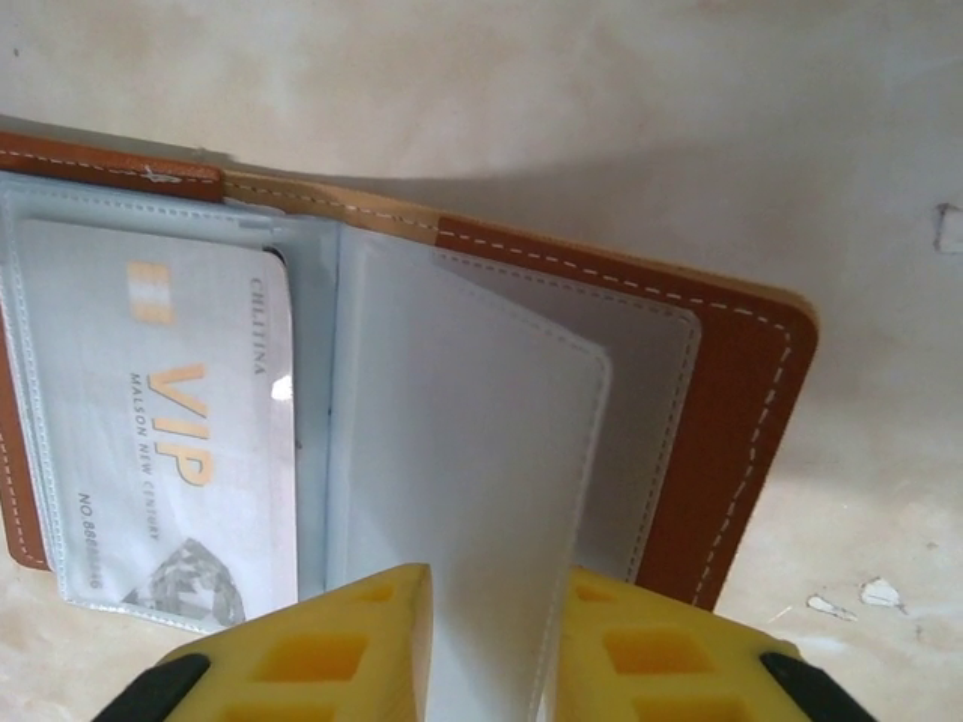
### how far sideways is the VIP credit card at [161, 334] from the tool tip
Answer in m.
0.060 m to the left

### What left-right shift would put the TCP in line with the wallet in m?
0.006 m to the left

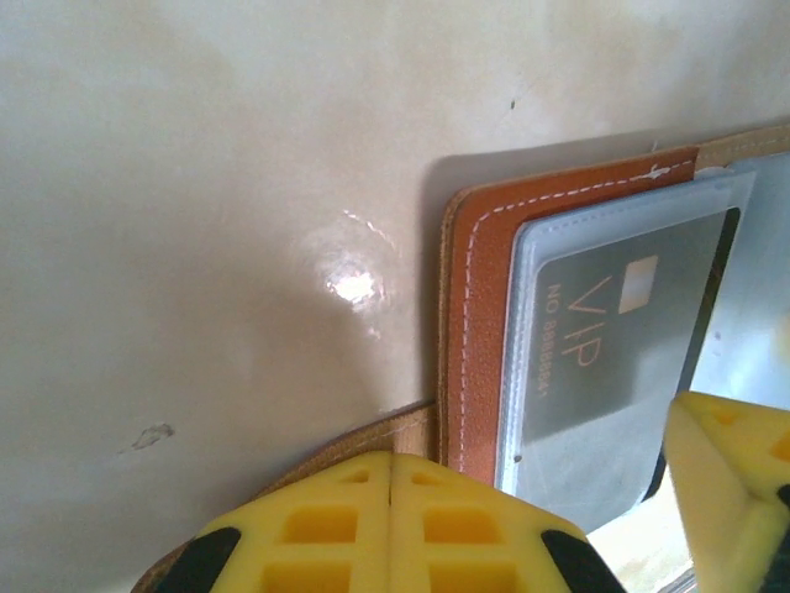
### how far sideways is the dark VIP card from the tool tip
Answer in m.
0.045 m to the right

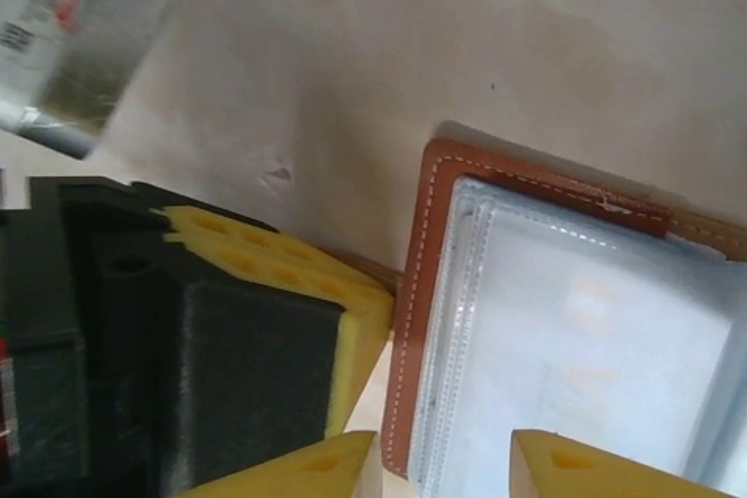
### how far sideways is the wallet from the tool tip
Answer in m.
0.033 m to the right

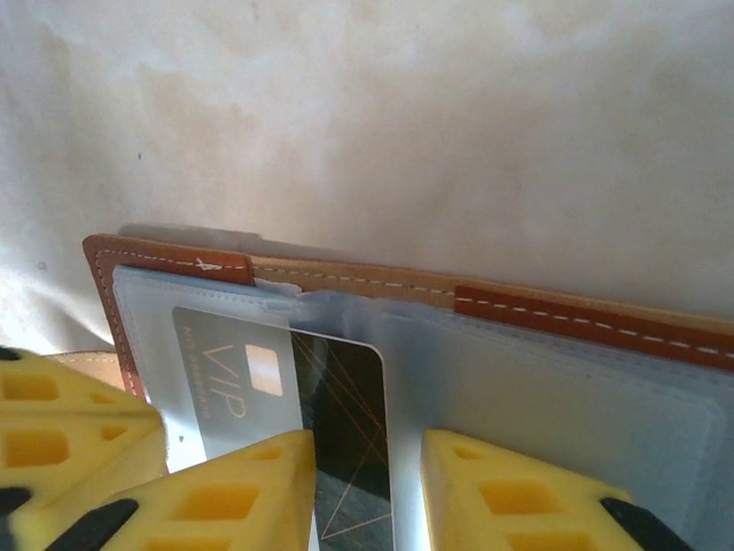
### how far sideways is the thin credit card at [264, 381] from the tool tip
Answer in m.
0.024 m to the left

